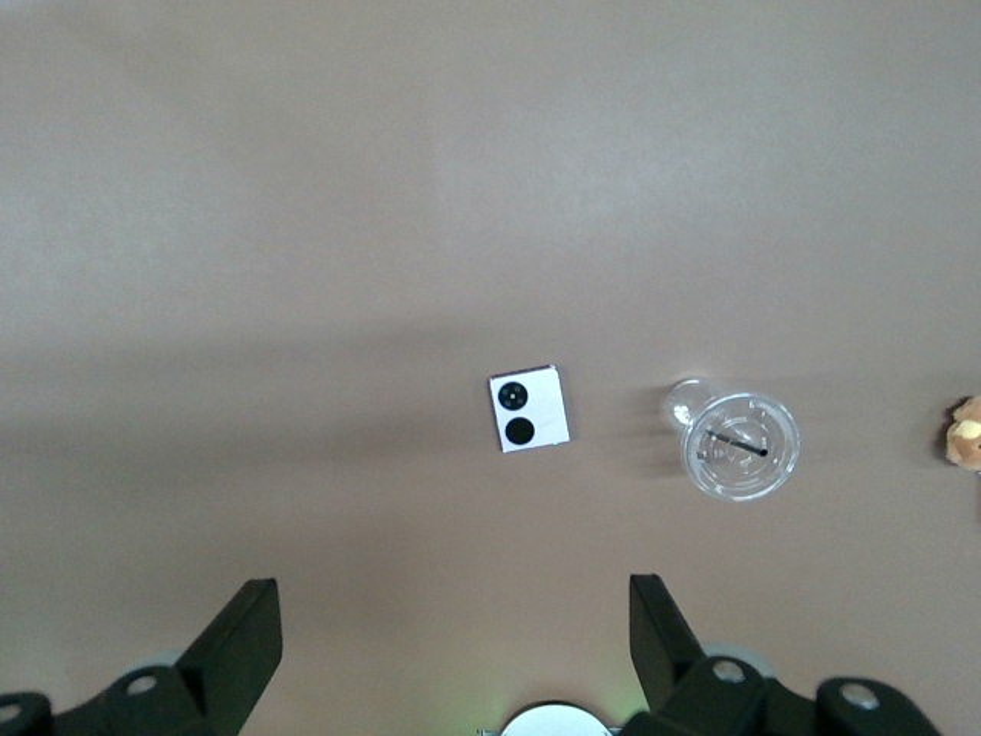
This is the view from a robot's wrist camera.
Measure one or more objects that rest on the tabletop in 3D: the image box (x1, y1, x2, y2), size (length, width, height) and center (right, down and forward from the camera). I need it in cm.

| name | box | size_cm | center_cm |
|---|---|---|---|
| clear glass cup | [665, 379, 800, 501] | [9.6, 9.5, 16.4] | [21.9, 5.9, 56.3] |

